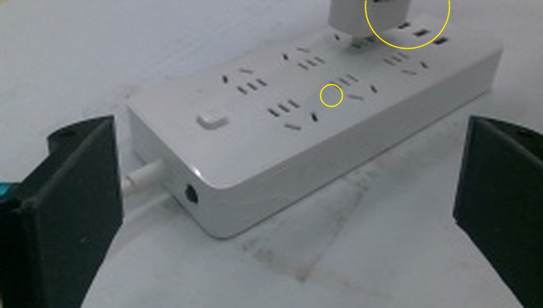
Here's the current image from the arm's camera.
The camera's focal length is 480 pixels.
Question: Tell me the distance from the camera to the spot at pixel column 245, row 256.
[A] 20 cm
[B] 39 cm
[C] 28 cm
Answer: [A]

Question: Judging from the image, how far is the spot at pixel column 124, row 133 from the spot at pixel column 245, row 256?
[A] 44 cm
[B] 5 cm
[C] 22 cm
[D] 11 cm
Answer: [D]

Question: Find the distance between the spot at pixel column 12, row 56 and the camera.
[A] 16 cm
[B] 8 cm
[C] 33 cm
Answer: [C]

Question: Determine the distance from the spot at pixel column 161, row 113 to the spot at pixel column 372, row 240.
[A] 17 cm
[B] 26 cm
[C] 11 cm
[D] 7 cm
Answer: [C]

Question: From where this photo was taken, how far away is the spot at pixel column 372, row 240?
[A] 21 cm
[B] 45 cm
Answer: [A]

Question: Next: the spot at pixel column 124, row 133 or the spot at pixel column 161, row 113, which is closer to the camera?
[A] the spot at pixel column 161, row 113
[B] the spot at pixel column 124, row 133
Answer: [A]

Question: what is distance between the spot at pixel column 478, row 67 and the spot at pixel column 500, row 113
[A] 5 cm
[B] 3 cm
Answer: [B]

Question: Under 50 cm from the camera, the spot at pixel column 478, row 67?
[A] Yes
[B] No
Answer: [A]

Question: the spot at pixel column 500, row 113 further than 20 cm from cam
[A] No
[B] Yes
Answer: [B]

